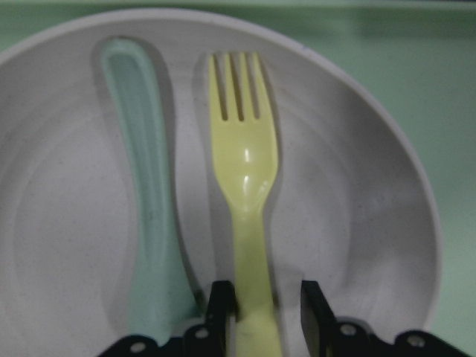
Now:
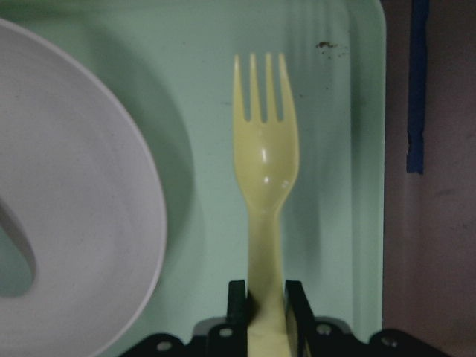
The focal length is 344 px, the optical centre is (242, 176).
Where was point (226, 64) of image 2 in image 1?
out of view
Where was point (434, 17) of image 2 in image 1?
out of view
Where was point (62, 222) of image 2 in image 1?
[283, 282]
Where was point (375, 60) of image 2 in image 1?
out of view
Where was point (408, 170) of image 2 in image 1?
out of view
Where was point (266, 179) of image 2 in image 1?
moved
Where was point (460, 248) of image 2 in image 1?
out of view
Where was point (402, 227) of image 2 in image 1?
out of view
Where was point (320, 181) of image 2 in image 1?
out of view
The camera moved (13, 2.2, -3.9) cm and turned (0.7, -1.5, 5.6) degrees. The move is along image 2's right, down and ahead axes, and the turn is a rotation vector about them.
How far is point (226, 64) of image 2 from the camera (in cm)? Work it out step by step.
In image 1: out of view, so can't triangulate
Depth by eye ~ 18.1 cm
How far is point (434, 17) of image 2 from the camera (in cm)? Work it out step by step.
In image 1: out of view, so can't triangulate
Depth by eye ~ 18.3 cm
